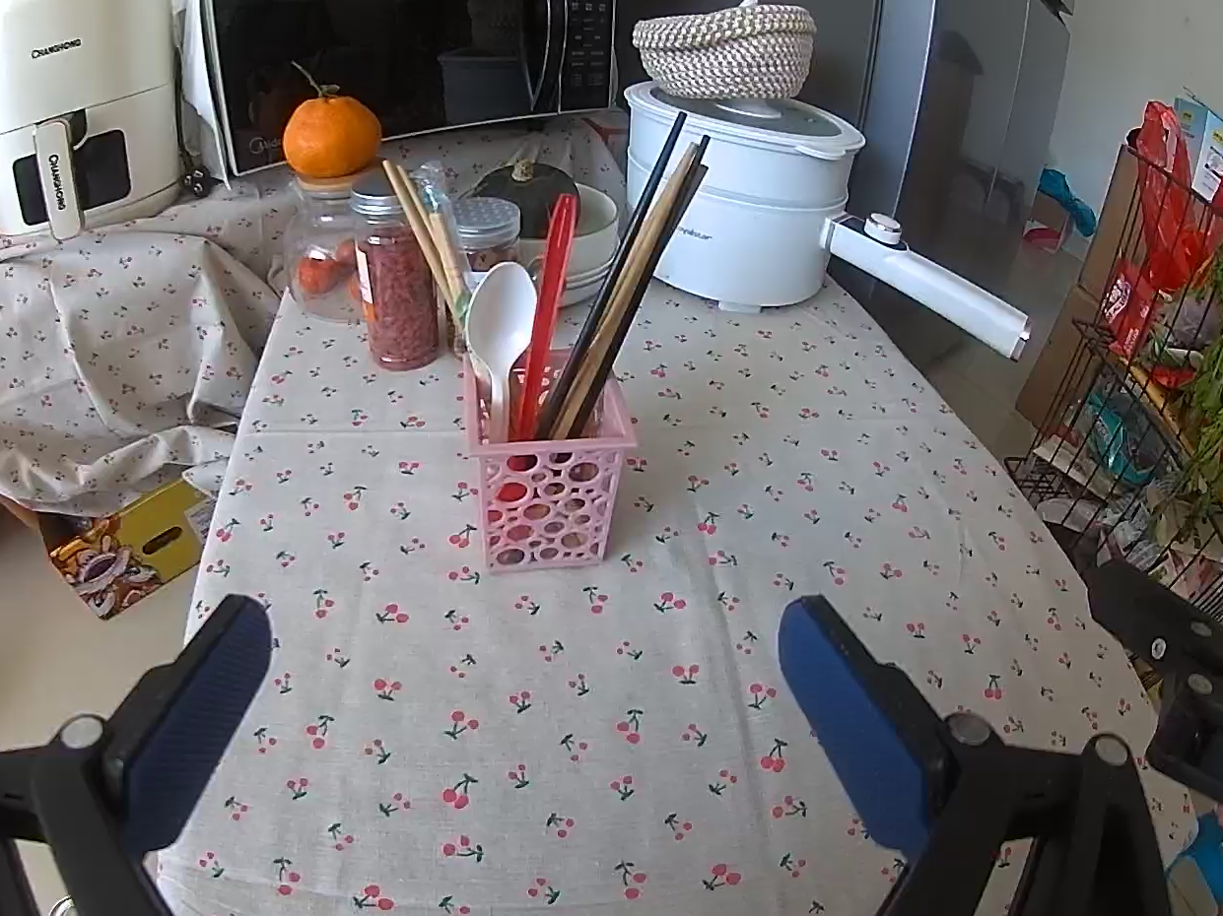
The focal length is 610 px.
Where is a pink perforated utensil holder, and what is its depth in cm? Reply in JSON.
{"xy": [546, 497], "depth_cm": 29.5}
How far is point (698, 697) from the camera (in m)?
0.27
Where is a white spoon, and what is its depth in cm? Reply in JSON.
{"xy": [502, 306], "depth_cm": 28.2}
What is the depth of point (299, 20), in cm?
43.6
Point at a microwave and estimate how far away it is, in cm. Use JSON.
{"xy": [447, 17], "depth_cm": 50.6}
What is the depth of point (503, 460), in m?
0.27
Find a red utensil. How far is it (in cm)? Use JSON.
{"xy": [562, 222], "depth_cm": 26.8}
